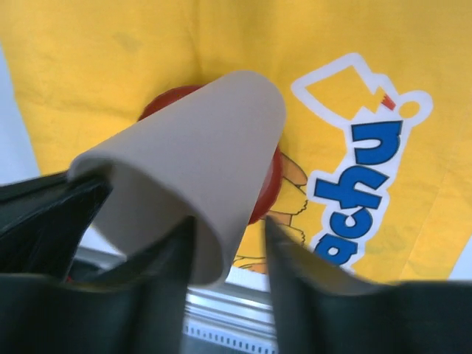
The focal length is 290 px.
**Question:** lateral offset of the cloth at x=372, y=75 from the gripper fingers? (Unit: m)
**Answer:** 0.123 meters to the right.

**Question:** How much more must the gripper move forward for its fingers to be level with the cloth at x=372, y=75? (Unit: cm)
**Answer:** 14.8 centimeters.

